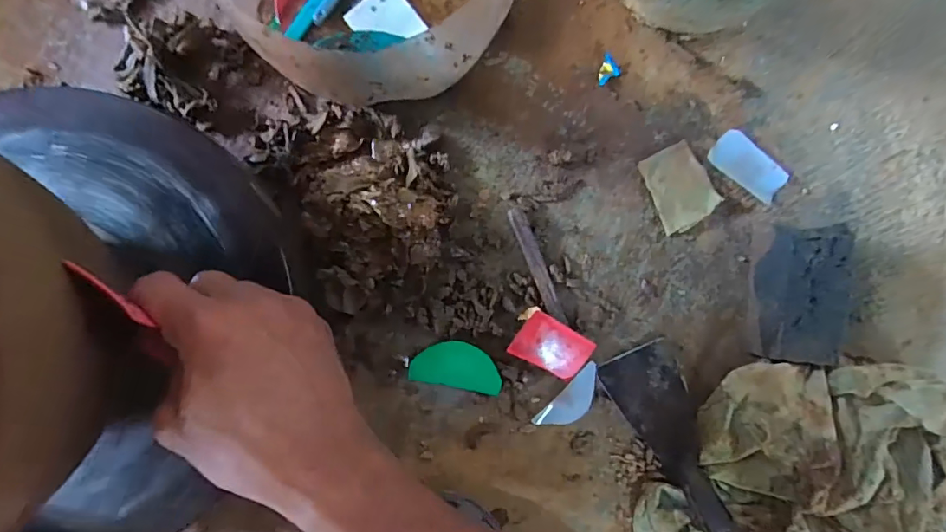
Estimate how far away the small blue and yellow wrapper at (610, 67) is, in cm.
47.4
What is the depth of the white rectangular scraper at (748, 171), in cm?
47.7
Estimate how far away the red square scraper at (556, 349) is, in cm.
44.4
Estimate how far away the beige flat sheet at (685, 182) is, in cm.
46.9
